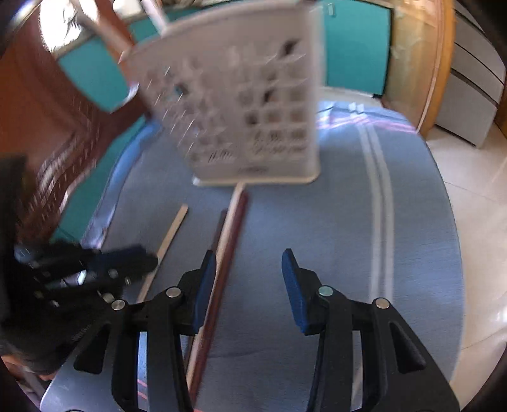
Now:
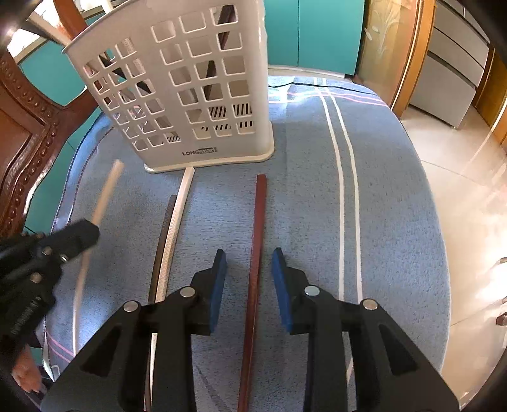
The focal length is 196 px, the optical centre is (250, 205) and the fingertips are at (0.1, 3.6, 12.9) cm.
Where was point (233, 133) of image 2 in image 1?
[285, 156]
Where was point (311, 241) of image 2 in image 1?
[349, 259]
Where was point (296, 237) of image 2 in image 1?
[336, 254]
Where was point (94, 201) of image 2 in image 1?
[139, 207]
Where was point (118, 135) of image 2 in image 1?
[163, 145]
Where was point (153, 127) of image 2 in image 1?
[209, 142]
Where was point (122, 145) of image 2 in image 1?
[169, 156]
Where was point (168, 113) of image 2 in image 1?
[226, 131]
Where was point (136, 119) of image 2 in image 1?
[192, 133]
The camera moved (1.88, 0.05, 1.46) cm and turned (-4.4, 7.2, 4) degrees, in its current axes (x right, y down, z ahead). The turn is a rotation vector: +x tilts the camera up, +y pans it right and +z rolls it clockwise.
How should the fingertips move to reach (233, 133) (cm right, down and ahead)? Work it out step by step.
In image 1: (285, 156)
Lens distortion: too large to triangulate
Depth ≈ 14.2 cm
Right of the camera ≈ -1.4 cm
Down from the camera ≈ -5.5 cm
From the fingertips = (right, down, depth) − fingertips = (-1.4, -5.5, 14.2) − (0.1, 3.6, 12.9) = (-1.5, -9.1, 1.3) cm
Between the fingers? no
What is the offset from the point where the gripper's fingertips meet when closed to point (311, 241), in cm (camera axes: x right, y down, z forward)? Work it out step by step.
In image 1: (349, 259)
Lens distortion: too large to triangulate
Depth ≈ 12.4 cm
Right of the camera ≈ 4.0 cm
Down from the camera ≈ 2.4 cm
From the fingertips = (right, down, depth) − fingertips = (4.0, 2.4, 12.4) − (0.1, 3.6, 12.9) = (3.9, -1.2, -0.5) cm
Between the fingers? maybe
